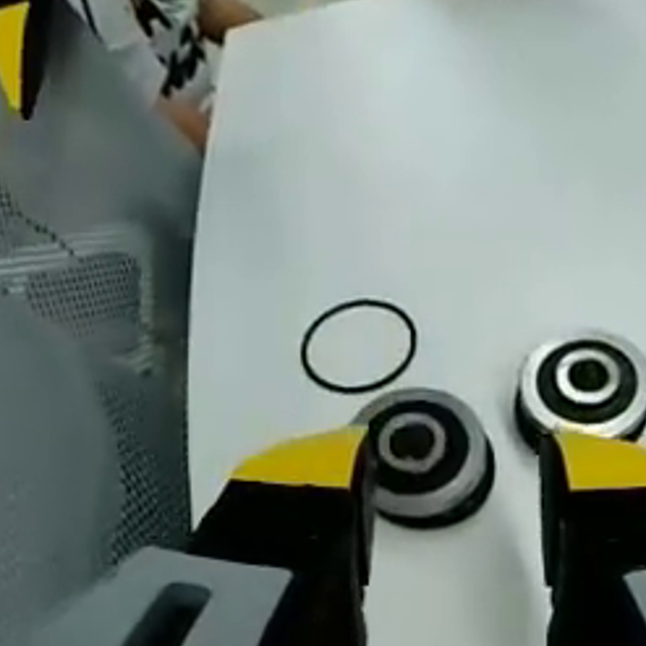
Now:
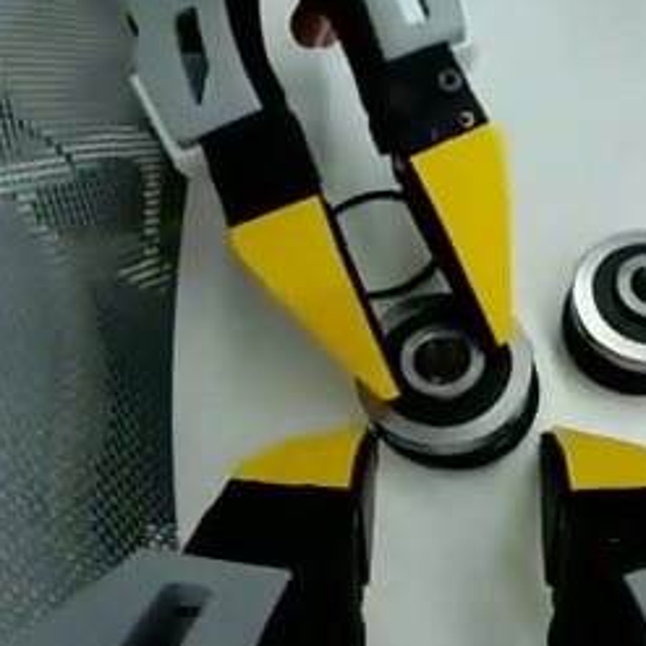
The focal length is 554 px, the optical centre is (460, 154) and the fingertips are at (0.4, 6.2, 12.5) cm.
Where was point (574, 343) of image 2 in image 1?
[524, 427]
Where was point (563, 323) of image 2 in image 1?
[515, 412]
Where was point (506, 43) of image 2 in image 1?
[464, 153]
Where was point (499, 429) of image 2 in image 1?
[463, 494]
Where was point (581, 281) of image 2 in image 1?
[528, 375]
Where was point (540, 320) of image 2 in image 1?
[495, 410]
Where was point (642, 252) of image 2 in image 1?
[578, 348]
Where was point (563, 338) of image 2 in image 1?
[515, 424]
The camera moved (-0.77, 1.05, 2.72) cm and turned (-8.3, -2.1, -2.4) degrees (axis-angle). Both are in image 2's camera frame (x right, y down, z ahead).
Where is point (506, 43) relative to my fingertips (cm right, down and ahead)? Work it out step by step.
In image 1: (464, 153)
Lens distortion: too large to triangulate
Depth by eye ≈ 25.6 cm
Right of the camera ≈ 2.1 cm
Down from the camera ≈ -5.3 cm
From the fingertips = (right, down, depth) - fingertips = (2.1, -5.3, 25.6) - (0.4, 6.2, 12.5) = (1.7, -11.5, 13.1) cm
Would closing now pinch that exact spot? no
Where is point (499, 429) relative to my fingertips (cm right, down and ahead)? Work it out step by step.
In image 1: (463, 494)
Lens distortion: too large to triangulate
Depth by eye ≈ 11.0 cm
Right of the camera ≈ 0.8 cm
Down from the camera ≈ 6.0 cm
From the fingertips = (right, down, depth) - fingertips = (0.8, 6.0, 11.0) - (0.4, 6.2, 12.5) = (0.4, -0.2, -1.5) cm
Would closing now pinch that exact spot? yes
